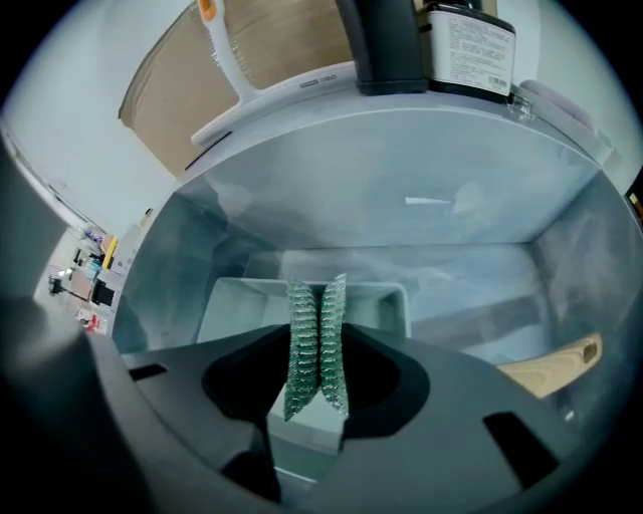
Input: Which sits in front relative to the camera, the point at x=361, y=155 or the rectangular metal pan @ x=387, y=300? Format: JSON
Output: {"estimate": "point at x=361, y=155"}
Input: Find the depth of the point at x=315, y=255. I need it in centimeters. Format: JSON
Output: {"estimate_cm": 18.3}
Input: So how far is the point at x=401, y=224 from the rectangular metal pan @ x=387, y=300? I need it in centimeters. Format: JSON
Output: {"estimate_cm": 7.0}
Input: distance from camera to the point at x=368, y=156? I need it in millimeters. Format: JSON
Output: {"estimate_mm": 77}
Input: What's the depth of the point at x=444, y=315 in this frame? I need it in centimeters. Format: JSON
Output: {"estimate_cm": 11.3}
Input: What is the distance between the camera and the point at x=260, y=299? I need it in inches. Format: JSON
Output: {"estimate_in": 6.8}
